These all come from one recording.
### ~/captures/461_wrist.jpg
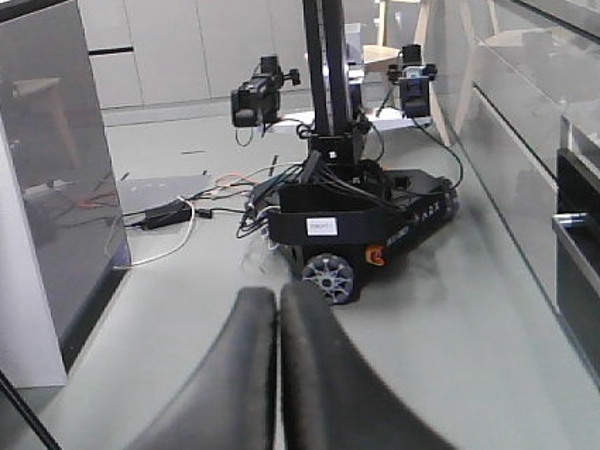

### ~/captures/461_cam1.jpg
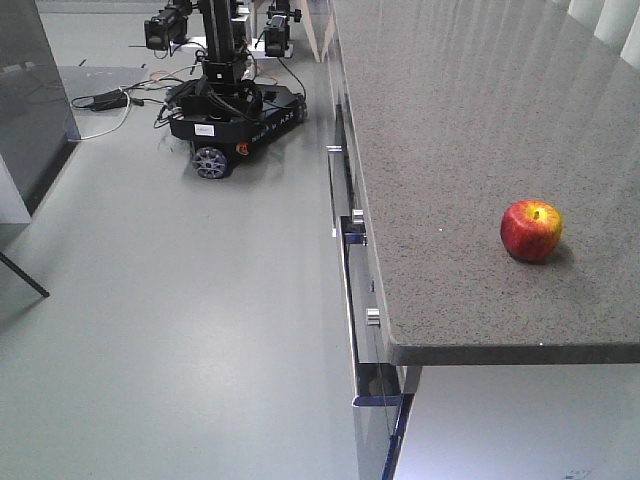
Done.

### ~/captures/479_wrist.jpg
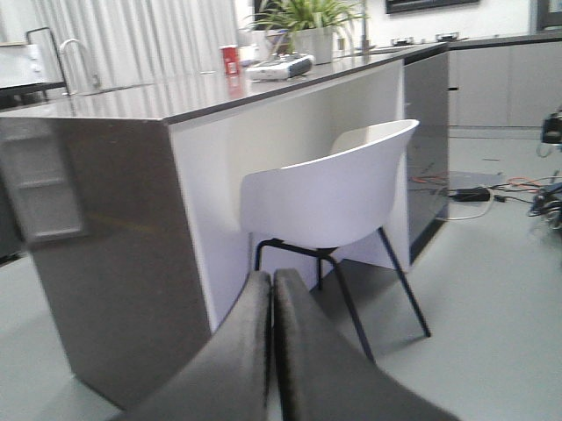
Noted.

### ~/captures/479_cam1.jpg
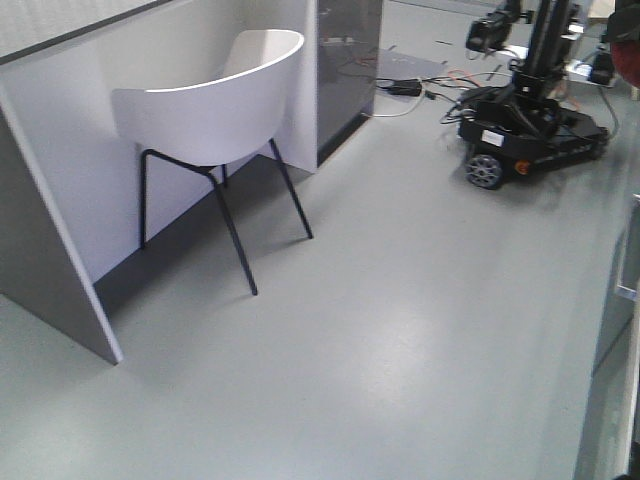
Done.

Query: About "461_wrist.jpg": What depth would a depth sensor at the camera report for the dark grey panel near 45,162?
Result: That's 1.77 m.
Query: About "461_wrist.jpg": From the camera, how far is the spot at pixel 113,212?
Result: Approximately 2.27 m.
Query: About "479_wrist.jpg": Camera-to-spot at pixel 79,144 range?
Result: 0.97 m or so.
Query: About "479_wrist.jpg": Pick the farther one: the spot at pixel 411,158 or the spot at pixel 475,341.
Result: The spot at pixel 411,158 is further away.
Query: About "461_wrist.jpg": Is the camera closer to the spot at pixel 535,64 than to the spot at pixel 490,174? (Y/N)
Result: Y.
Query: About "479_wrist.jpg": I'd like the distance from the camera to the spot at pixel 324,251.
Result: Depth: 1.32 m.
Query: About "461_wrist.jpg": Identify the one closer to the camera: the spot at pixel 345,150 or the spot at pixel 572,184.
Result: Going with the spot at pixel 572,184.
